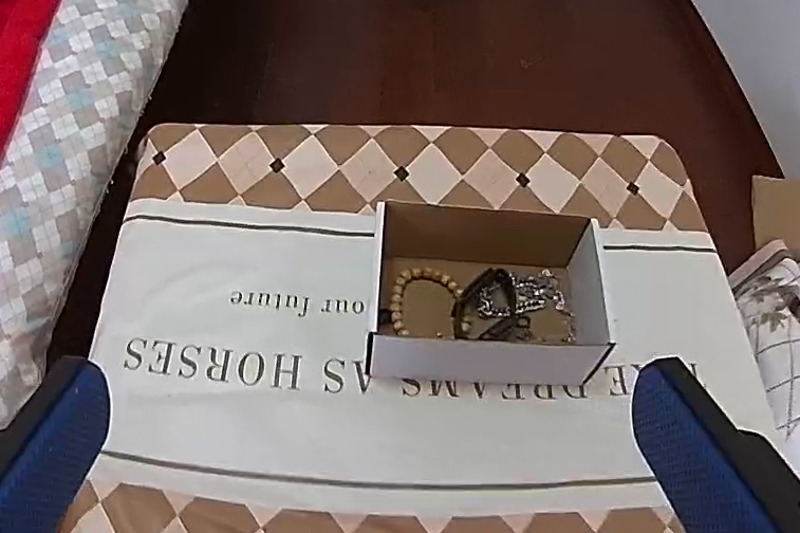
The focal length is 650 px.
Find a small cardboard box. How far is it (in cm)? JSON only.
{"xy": [459, 240], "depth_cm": 54.6}
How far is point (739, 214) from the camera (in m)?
1.215
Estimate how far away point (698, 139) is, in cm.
135.6
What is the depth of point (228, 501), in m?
0.415
